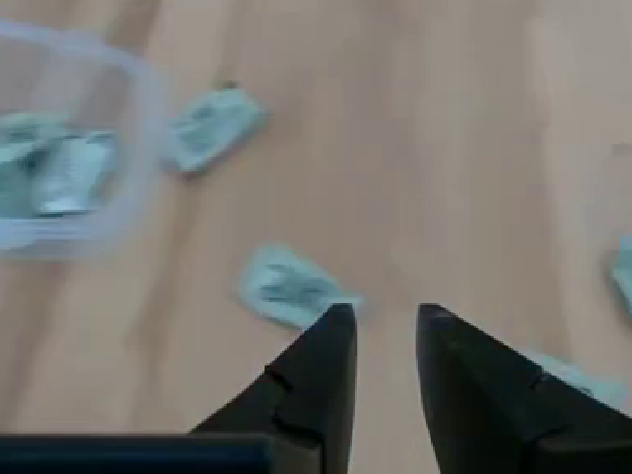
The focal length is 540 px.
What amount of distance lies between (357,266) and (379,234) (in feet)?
0.068

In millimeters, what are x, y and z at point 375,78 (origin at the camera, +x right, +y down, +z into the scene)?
(35, -92, 310)

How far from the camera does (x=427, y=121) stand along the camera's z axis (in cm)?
30.0

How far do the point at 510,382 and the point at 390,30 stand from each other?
300mm

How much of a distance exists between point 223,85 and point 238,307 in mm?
127

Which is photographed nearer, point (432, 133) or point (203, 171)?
point (203, 171)

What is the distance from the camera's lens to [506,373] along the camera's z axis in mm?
73

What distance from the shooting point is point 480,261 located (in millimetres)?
263

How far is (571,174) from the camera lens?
298 millimetres

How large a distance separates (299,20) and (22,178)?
0.181 metres

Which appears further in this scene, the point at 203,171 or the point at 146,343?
the point at 203,171

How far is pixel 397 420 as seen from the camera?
22.3 cm

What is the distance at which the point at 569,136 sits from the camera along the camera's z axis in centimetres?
31.1

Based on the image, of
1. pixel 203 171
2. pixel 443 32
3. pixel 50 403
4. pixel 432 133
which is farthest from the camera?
pixel 443 32

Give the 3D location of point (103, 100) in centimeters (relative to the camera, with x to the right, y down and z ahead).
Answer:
(-10.8, -7.0, 27.6)

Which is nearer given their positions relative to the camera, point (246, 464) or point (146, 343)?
point (246, 464)

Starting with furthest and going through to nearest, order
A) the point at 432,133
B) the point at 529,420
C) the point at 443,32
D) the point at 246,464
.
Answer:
1. the point at 443,32
2. the point at 432,133
3. the point at 529,420
4. the point at 246,464

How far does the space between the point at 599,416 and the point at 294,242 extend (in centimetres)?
19.8

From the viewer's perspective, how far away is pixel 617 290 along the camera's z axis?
267 mm

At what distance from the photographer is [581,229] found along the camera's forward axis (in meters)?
0.281

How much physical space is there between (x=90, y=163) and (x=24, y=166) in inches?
1.07

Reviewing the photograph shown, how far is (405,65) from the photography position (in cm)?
31.9

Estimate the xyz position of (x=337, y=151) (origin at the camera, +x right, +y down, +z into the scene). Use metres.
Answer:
(0.012, -0.045, 0.282)
